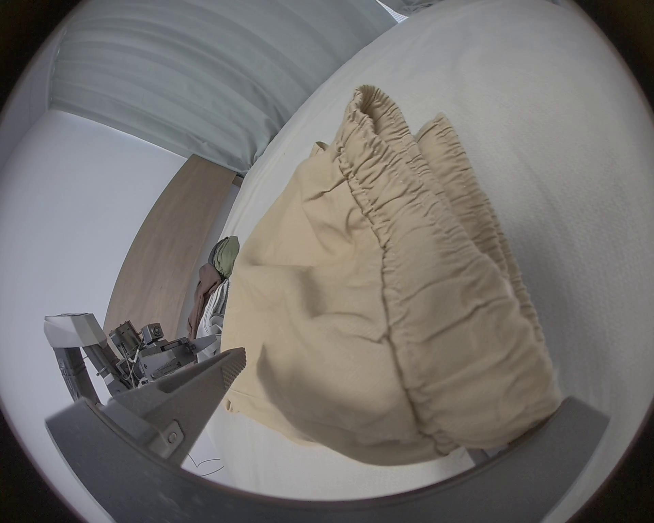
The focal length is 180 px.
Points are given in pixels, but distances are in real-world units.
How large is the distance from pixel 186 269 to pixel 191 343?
29.81 inches

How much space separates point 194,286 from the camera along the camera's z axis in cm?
82.1

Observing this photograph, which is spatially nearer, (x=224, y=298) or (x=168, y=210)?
(x=224, y=298)

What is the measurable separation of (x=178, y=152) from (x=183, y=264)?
918mm

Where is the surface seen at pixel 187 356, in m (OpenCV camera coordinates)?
(-0.255, 0.174, 0.249)

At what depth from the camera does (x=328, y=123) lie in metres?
0.269

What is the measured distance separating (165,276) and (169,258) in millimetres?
106

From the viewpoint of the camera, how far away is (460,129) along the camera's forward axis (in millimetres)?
78

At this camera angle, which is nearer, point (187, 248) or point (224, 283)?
point (224, 283)

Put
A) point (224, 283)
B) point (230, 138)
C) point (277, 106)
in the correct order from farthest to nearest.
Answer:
point (230, 138), point (277, 106), point (224, 283)

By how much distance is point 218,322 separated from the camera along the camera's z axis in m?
0.291

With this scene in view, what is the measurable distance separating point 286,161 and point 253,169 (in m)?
0.784

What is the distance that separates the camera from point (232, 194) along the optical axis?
1.147 meters

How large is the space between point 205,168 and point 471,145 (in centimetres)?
152.5

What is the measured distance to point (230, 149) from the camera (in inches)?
41.50

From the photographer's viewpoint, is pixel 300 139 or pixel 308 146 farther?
pixel 300 139

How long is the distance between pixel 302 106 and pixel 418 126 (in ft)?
3.277

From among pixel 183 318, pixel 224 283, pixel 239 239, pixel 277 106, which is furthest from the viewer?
pixel 277 106

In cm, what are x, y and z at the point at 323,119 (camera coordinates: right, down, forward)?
(-0.5, -29.8, 30.6)

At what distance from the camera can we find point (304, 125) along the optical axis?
42.6 centimetres

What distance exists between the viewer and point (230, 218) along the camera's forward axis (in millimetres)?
899

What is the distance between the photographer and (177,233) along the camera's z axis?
835 millimetres

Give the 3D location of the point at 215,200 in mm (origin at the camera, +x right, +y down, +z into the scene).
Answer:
(-756, -426, 1049)
